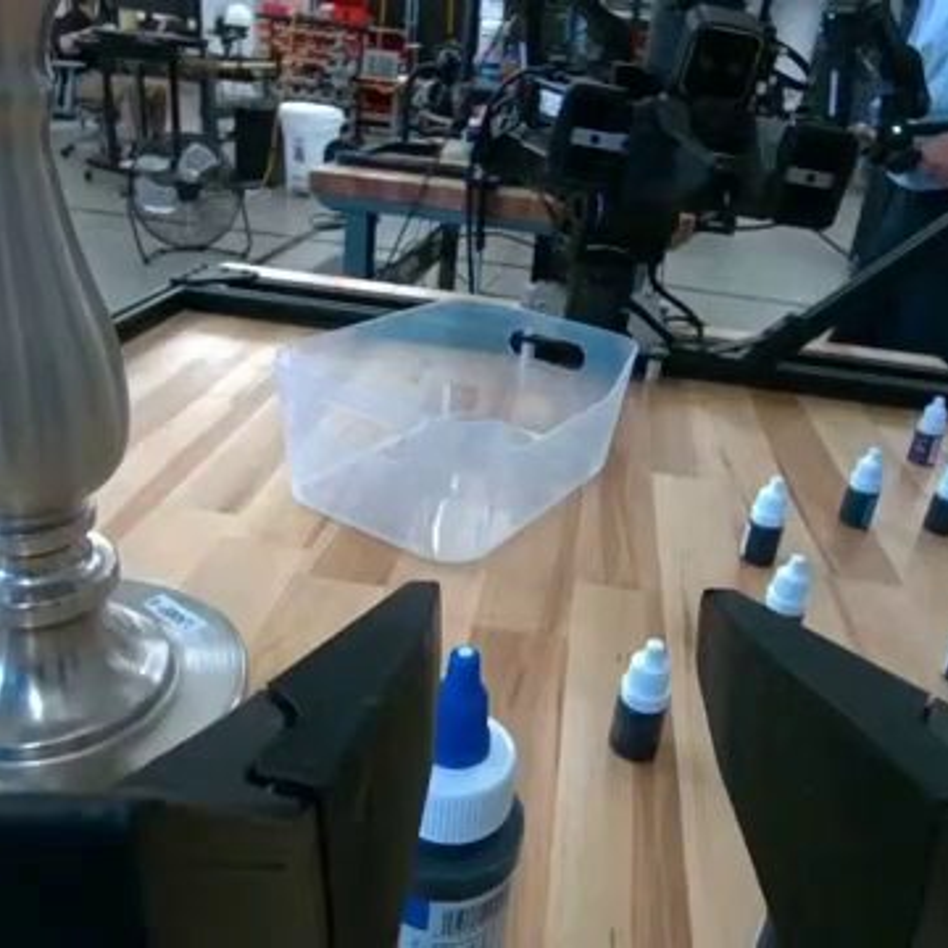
After going 30 cm forward, am I still short of the white cap near x=646, y=683? No
Which way is the white cap near x=646, y=683 from the fingertips, left or right, and how far? Right by 3.9 cm
What vertical offset, in the gripper frame, lies between the white cap near x=646, y=683 and the gripper's approach axis? Down by 12.0 cm
